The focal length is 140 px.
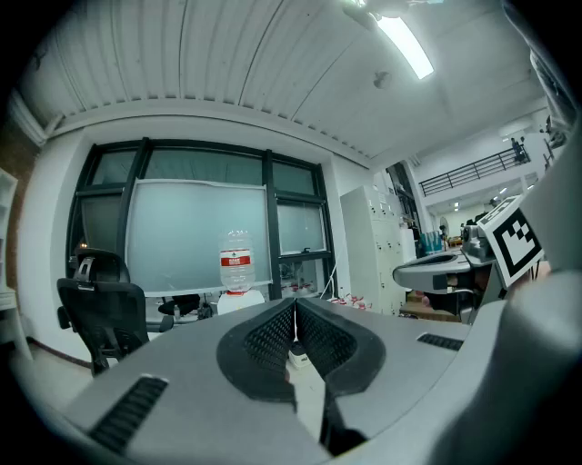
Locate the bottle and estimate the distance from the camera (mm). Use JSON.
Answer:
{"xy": [235, 268], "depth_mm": 785}

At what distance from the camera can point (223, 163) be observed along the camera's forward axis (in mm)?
1491

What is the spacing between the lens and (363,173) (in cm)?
229.6

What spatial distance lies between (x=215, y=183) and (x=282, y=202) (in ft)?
2.745

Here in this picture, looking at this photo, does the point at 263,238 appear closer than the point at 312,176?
Yes

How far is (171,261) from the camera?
1.064 m

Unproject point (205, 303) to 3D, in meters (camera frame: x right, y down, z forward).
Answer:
(-0.964, 0.803, 1.293)

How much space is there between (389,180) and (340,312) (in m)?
4.076

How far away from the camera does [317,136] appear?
1725 mm

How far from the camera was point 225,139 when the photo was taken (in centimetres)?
136.8

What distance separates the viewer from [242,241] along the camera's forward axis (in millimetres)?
832

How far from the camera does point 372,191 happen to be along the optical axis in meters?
1.514

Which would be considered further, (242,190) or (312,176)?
(312,176)

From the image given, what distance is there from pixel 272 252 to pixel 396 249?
1595mm

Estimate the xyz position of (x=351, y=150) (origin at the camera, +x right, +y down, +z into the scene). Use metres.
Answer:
(1.045, -1.450, 2.089)

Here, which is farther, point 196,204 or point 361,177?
point 361,177

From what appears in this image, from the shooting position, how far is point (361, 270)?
1.482m

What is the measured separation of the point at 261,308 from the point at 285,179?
1966 millimetres
